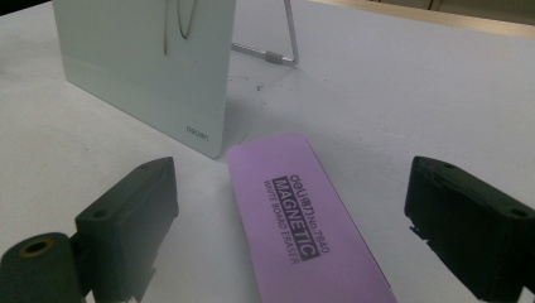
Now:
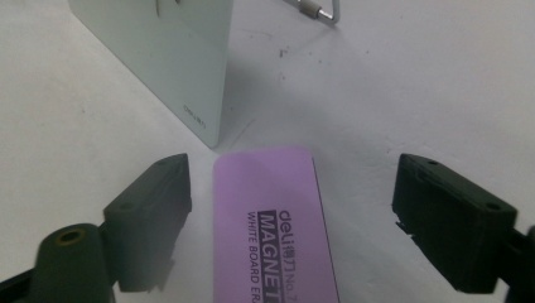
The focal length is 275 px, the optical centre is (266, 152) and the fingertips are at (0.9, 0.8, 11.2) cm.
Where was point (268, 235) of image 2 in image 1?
[285, 194]
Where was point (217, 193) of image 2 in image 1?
[234, 174]
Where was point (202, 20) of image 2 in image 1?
[207, 48]
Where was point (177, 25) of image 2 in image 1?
[183, 58]
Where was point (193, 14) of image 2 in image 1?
[199, 45]
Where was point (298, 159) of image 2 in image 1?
[294, 141]
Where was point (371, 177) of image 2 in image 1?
[352, 158]
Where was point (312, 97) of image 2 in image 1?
[291, 113]
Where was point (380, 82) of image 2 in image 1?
[340, 96]
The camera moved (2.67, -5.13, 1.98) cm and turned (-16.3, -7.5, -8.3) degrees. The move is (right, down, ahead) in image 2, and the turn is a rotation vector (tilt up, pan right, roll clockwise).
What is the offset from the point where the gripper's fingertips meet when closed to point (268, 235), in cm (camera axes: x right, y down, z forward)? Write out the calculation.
In image 1: (285, 194)
Lens distortion: small
With the camera's turn undone = (285, 194) rotated by (16.3, 7.5, 8.3) degrees = (321, 120)
Disparity in y = 120 − 235 = -115 px
Pixels from centre = 120 − 152 = -32 px
Depth = (focal length × move down − pixels from centre × move ahead) / disparity = (275 × (-5.13) − (-32) × 1.98) / (-115) = (-1410.75 − (-63.36)) / (-115) = -1347.39 / (-115) = 11.7 cm
Right of the camera = (x − centre x) × depth / focal length = (268 − 266) × 11.7 / 275 = 0.1 cm
Down from the camera = (y − centre y) × depth / focal length = (235 − 152) × 11.7 / 275 = 3.5 cm
Offset = (right, down, depth) − fingertips = (0.1, 3.5, 11.7) − (0.9, 0.8, 11.2) = (-0.8, 2.7, 0.5) cm
Would the fingertips close on that exact spot? no
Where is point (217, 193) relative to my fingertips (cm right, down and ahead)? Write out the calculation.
In image 1: (234, 174)
Lens distortion: small
With the camera's turn undone = (234, 174) rotated by (16.3, 7.5, 8.3) degrees = (273, 93)
Disparity in y = 93 − 193 = -100 px
Pixels from centre = 93 − 152 = -59 px
Depth = (focal length × move down − pixels from centre × move ahead) / disparity = (275 × (-5.13) − (-59) × 1.98) / (-100) = (-1410.75 − (-116.82)) / (-100) = -1293.93 / (-100) = 12.9 cm
Right of the camera = (x − centre x) × depth / focal length = (217 − 266) × 12.9 / 275 = -2.3 cm
Down from the camera = (y − centre y) × depth / focal length = (193 − 152) × 12.9 / 275 = 1.9 cm
Offset = (right, down, depth) − fingertips = (-2.3, 1.9, 12.9) − (0.9, 0.8, 11.2) = (-3.2, 1.1, 1.7) cm
Would the fingertips close on that exact spot? maybe
